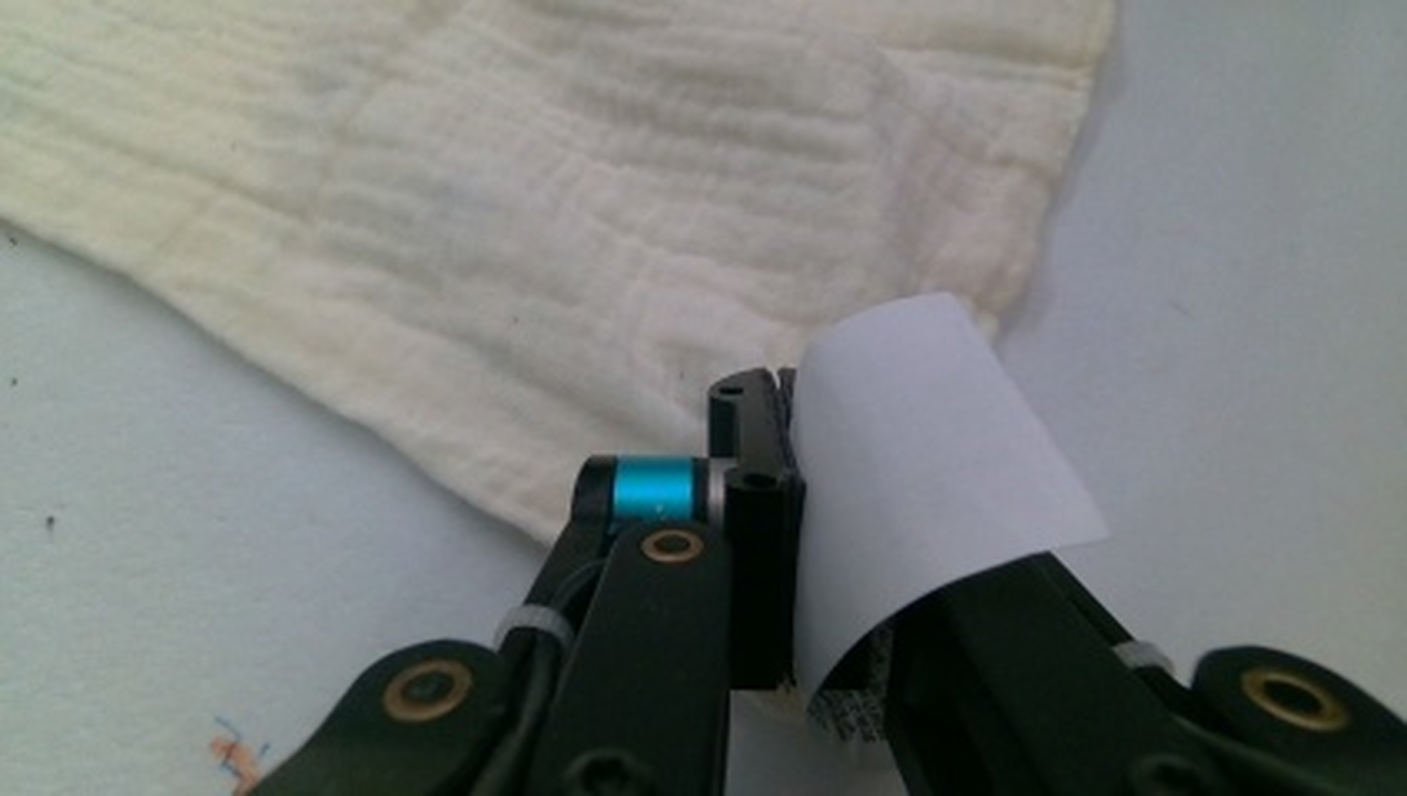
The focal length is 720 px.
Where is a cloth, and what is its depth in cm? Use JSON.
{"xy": [525, 210], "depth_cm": 14.4}
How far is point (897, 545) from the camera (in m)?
0.07
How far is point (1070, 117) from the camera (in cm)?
15.3
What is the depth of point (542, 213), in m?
0.14
